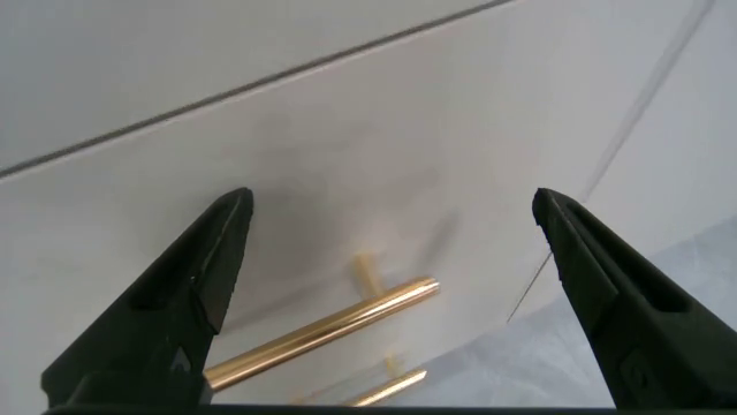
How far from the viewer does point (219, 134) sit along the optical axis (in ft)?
0.431

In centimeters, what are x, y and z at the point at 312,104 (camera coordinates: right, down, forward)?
(-2.0, -3.8, 14.1)

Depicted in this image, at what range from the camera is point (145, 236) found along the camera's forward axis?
0.144 meters

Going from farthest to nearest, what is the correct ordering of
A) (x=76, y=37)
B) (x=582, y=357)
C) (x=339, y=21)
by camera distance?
(x=582, y=357) → (x=339, y=21) → (x=76, y=37)

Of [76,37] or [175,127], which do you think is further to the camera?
[175,127]

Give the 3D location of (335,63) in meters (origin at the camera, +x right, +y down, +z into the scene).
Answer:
(-0.011, -0.049, 0.131)

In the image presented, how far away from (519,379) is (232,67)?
1.919 ft

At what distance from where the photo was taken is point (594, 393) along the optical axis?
0.524 metres

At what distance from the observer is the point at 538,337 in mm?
573

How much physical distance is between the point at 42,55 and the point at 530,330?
0.635 m

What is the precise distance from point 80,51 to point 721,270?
0.818 meters

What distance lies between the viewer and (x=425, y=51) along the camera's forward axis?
0.465 feet

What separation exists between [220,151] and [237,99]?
0.80 inches

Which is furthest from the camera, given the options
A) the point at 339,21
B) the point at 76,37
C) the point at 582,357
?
the point at 582,357

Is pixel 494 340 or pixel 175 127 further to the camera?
pixel 494 340

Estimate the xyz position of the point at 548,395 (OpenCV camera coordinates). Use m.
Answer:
(0.258, 0.270, 0.531)

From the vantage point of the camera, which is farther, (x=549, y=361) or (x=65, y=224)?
(x=549, y=361)

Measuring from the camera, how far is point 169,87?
113 millimetres

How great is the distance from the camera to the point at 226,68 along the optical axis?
118 millimetres

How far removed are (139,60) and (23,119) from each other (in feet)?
0.114

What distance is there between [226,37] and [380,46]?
0.171ft

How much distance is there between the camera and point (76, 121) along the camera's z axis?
0.108m

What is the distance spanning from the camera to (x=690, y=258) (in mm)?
609
